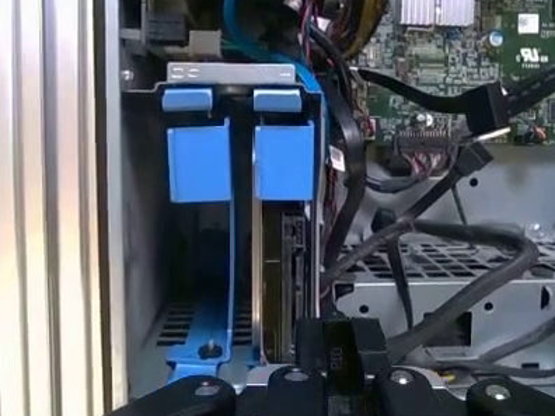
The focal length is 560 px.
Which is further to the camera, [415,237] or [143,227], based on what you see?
[415,237]

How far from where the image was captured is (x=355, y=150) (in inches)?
8.95

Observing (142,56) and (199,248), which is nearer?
(142,56)

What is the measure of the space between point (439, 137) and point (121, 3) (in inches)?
8.39

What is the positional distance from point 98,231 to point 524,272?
20.2cm

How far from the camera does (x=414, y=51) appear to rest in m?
0.322

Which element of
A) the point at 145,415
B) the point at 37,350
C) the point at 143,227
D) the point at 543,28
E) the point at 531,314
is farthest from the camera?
the point at 37,350

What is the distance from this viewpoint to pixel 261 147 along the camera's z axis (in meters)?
0.191

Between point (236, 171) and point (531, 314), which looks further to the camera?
point (531, 314)

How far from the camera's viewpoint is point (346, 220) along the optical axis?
246 mm

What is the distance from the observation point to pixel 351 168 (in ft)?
0.751

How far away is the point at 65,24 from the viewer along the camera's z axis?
33.2 centimetres

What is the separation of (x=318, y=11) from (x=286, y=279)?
15.4 cm

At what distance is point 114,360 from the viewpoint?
0.190 meters

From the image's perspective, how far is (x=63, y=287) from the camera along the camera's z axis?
35.4 cm

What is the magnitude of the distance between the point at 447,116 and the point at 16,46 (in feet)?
0.869

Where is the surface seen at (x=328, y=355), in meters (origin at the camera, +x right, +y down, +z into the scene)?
(0.014, 0.040, 0.153)

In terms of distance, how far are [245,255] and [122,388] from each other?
70 millimetres

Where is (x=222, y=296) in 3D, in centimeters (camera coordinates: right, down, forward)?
(-3.1, 4.9, 31.8)

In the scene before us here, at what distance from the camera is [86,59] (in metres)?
0.336

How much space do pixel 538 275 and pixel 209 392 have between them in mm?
212

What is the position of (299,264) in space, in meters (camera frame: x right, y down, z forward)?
(0.008, 0.020, 0.206)

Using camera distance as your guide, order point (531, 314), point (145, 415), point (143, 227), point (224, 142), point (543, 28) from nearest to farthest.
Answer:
point (145, 415) < point (224, 142) < point (143, 227) < point (531, 314) < point (543, 28)
